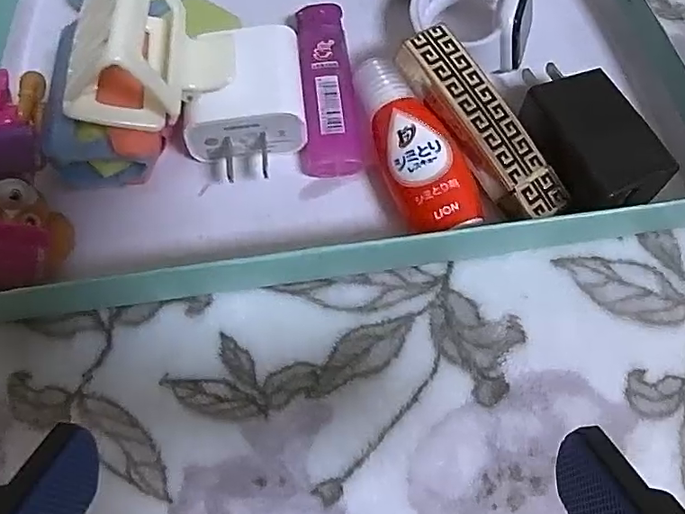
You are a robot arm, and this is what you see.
### Which is nearer to bumping into the top border of the picture: the red bottle seen at x=429, y=178 or the white watch?
[A] the red bottle [B] the white watch
B

### Hit the white watch sideways toward the farthest side edge of the frame. Which way is that, right or left?
[A] right [B] left
B

### Which edge of the photo, left or right, is the white watch farther from?
[A] left [B] right
A

### If this photo were turned upside down, which would then appear higher in it: the white watch or the red bottle seen at x=429, y=178?
[A] the red bottle [B] the white watch
A

